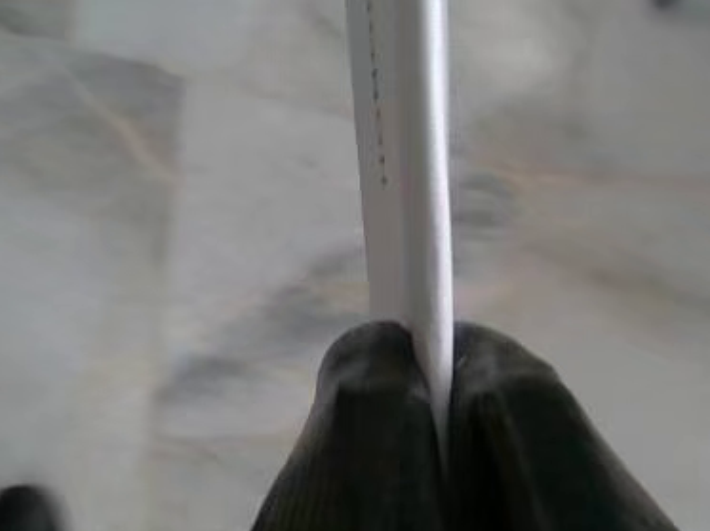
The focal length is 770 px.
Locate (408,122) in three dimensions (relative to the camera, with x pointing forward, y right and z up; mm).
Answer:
(78, 5, 14)

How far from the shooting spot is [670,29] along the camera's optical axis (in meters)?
0.898

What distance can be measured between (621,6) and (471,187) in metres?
0.285

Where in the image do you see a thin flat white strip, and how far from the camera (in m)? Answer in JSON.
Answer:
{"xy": [394, 103], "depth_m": 0.079}

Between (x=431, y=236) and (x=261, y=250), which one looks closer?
(x=431, y=236)

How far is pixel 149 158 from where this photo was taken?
0.769m

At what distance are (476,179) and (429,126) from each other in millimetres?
753

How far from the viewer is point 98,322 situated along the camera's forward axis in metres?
0.711

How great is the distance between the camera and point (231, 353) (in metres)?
0.710

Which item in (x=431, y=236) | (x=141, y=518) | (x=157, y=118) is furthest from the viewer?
(x=157, y=118)

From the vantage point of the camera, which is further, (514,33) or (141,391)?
(514,33)

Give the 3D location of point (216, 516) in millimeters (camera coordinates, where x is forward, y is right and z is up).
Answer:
(665, -122, -220)

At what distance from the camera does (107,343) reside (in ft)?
2.314

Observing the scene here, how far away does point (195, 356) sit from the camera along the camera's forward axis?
0.706 metres

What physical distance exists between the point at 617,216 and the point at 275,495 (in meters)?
0.832

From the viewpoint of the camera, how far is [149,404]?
0.690m

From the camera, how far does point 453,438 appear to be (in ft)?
0.249
